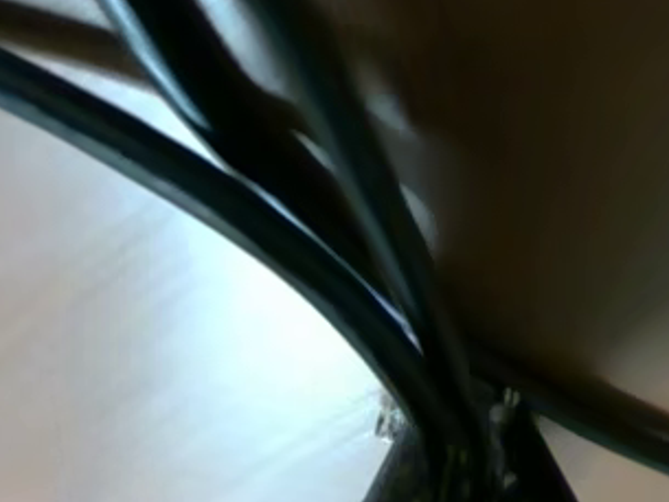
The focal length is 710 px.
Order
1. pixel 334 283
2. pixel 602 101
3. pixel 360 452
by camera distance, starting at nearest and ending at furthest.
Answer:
pixel 602 101 < pixel 334 283 < pixel 360 452

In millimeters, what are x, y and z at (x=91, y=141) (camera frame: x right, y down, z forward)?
(-24, -11, 76)

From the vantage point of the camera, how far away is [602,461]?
0.102 metres

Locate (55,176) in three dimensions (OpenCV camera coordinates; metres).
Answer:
(-0.028, -0.008, 0.079)

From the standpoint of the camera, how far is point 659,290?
7.5 cm

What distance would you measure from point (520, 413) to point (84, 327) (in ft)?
0.180

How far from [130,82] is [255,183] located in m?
0.016

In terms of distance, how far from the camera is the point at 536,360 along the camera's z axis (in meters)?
0.087

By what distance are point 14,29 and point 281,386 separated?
5.3 centimetres

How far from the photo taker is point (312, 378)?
97 millimetres

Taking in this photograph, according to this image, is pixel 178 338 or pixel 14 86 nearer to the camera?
pixel 14 86

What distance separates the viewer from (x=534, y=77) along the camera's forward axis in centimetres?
6.1

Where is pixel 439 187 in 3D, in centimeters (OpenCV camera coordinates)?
(1.1, -0.6, 7.2)

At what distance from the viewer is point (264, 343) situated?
0.303ft

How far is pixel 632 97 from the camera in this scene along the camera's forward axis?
0.059 meters

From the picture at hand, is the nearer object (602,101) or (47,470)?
(602,101)

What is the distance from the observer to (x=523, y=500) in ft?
0.214

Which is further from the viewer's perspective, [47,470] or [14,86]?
[47,470]

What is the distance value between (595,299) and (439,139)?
28 mm

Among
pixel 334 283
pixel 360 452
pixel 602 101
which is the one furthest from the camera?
pixel 360 452

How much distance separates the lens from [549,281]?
7.7 cm

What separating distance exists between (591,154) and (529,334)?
0.089 ft
